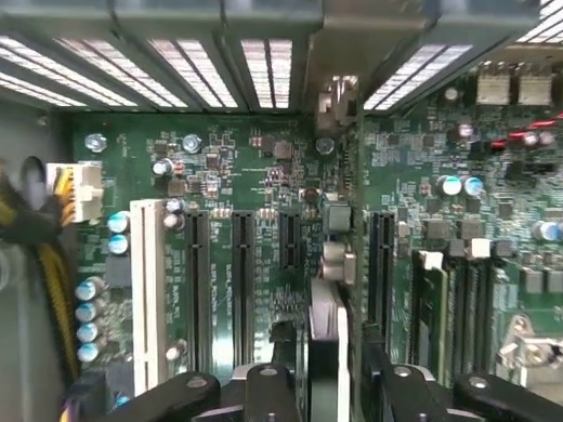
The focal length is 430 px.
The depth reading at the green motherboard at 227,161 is 188 mm.
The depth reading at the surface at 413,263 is 188 mm.
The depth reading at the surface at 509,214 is 188 mm.
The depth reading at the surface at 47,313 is 181 mm.
